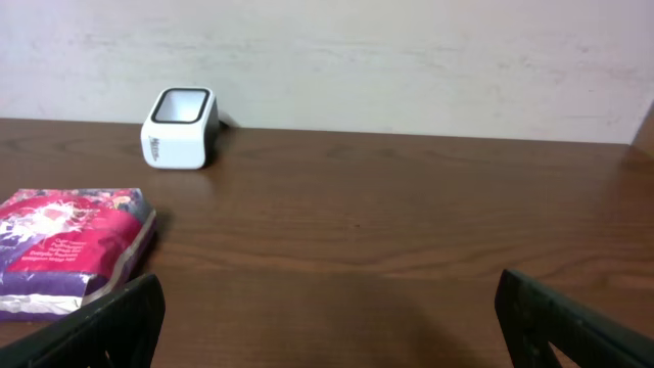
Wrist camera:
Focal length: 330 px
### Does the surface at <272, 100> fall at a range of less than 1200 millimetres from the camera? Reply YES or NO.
YES

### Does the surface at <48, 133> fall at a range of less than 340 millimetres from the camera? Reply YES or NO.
NO

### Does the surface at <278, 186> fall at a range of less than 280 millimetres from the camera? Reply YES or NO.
NO

